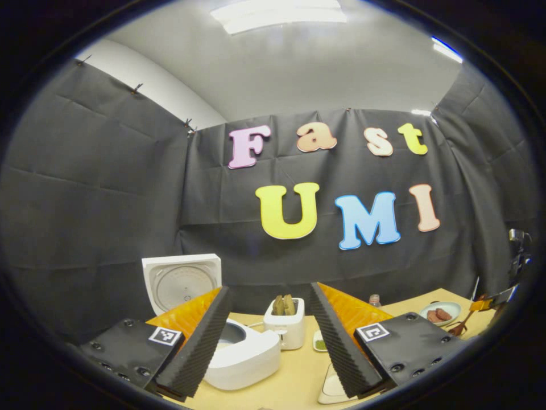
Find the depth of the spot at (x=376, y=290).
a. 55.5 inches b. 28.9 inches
b

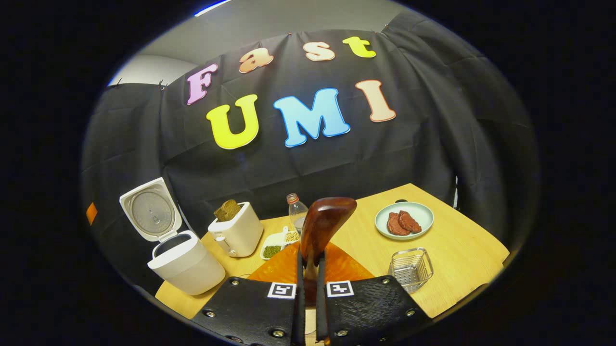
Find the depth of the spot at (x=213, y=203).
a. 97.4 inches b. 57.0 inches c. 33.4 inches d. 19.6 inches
c

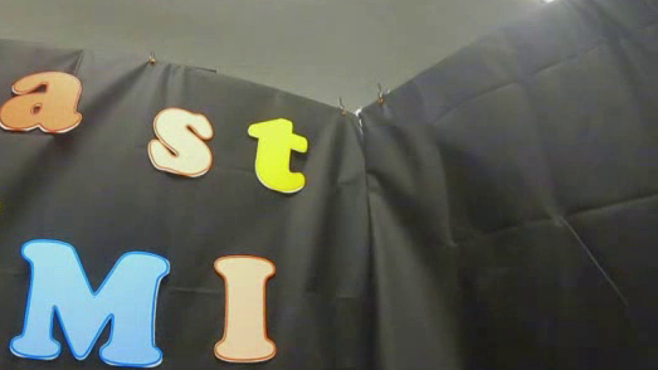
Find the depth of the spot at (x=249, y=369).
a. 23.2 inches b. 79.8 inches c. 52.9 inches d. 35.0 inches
d

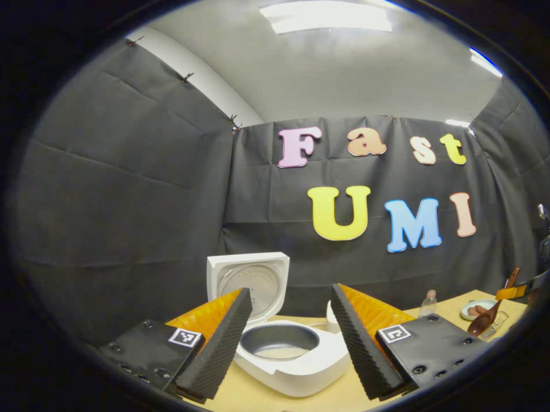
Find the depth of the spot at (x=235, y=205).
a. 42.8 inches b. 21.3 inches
a

